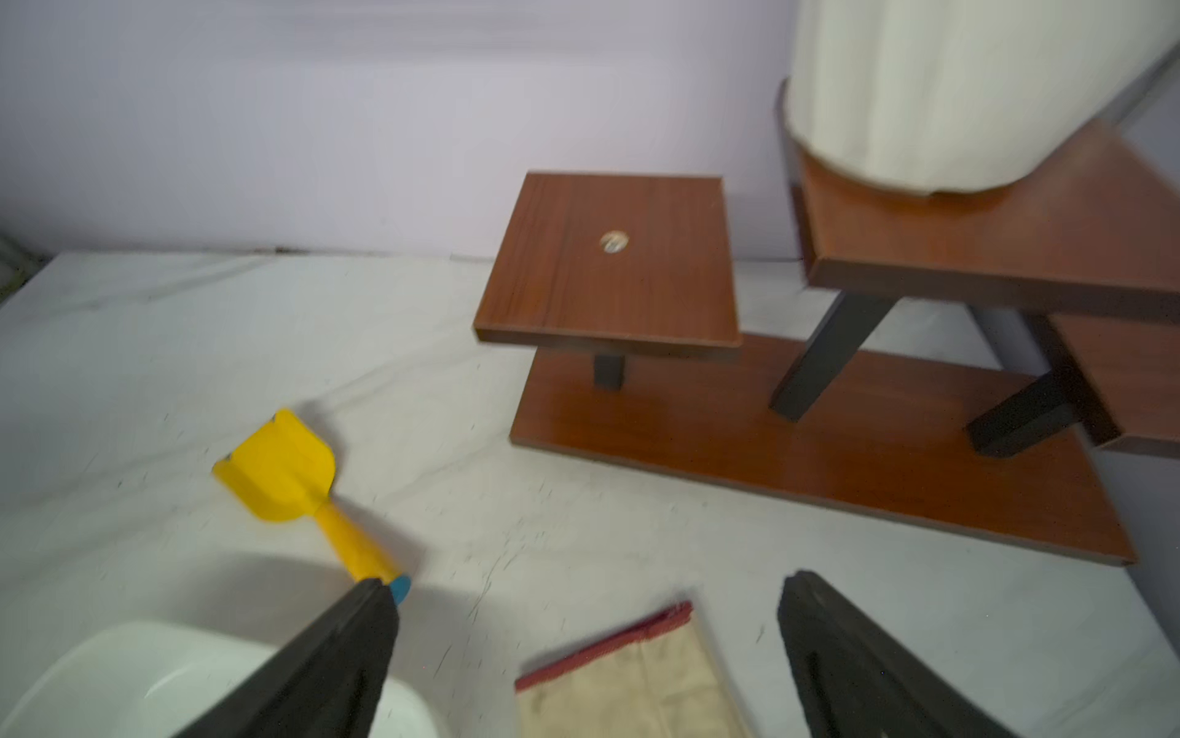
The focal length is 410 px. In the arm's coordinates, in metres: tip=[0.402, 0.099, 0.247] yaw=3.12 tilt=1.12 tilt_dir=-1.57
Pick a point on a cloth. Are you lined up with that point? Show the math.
Cloth: pixel (641, 685)
Spot straight below the gripper: (600, 666)
Gap right in the picture: about 0.026 m
Gap up in the picture: about -0.009 m
Picture right, in the arm's axes = (cos(yaw), sin(yaw)) = (cos(3.12), sin(3.12)) = (-1.000, 0.022)
Picture up, in the arm's axes = (-sin(yaw), cos(yaw)) = (-0.022, -1.000)
Move = gap right * picture right + gap up * picture up = 0.026 * (-1.000, 0.022) + (-0.009) * (-0.022, -1.000) = (-0.026, 0.010) m
New position = tip + move = (0.402, 0.099) + (-0.026, 0.010) = (0.376, 0.109) m
Length of the move = sqrt((-0.026)^2 + 0.010^2) = 0.028 m
Lined up (within 0.02 m)? 0.028 >= 0.02, so no
